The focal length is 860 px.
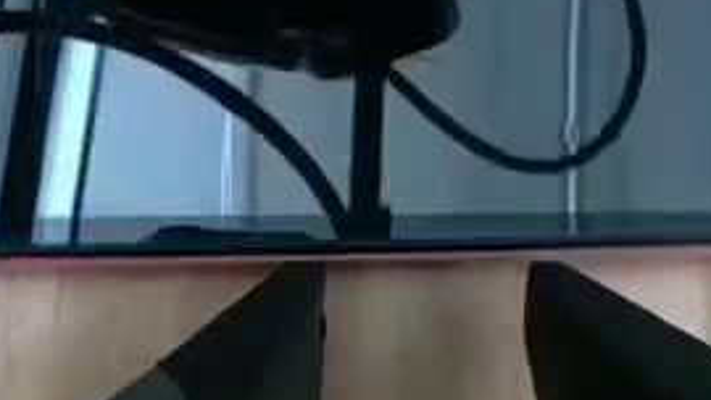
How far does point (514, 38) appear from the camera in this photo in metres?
0.111

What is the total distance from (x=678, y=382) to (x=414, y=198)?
0.136 feet

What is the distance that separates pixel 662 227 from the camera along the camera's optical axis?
11.1 cm

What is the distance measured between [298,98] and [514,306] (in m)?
0.039

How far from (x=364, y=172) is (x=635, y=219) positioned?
0.118 ft

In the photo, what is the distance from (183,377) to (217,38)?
1.84 inches

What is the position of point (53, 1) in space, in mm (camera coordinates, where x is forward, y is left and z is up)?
(101, 36, 24)

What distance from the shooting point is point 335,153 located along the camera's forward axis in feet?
0.343

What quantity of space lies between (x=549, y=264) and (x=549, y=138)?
0.016 meters

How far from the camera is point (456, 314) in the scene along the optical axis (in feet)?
0.365

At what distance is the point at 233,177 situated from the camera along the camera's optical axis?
0.335 ft

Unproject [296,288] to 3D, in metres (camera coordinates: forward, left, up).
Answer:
(0.096, 0.007, -0.010)

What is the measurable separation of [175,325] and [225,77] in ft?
0.101

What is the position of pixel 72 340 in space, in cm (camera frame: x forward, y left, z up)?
(10.3, 3.4, -1.7)

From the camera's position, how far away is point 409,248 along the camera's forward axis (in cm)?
10.5

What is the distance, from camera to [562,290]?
0.097m

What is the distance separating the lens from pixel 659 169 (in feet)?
0.367

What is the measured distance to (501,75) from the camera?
0.360 feet
